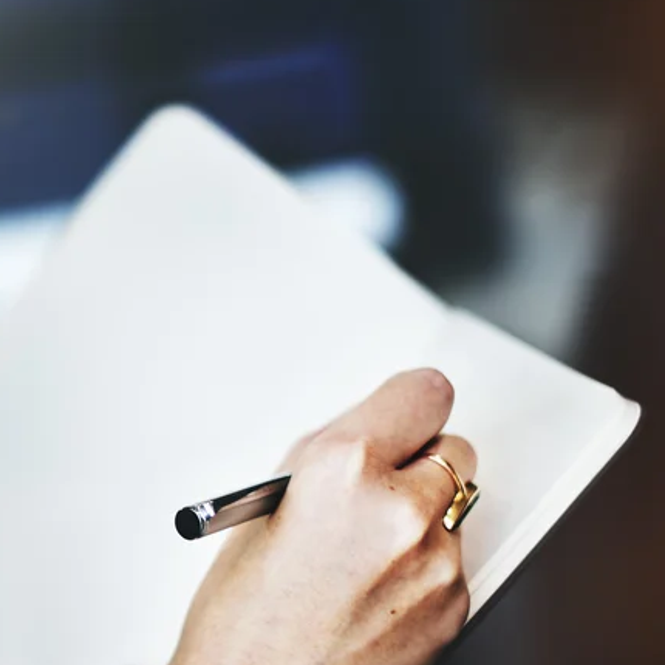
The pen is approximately 0.9 cm in width.
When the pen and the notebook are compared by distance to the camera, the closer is the pen.
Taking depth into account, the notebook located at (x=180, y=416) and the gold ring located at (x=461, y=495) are 12.8 cm apart.
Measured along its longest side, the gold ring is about 2.0 cm.
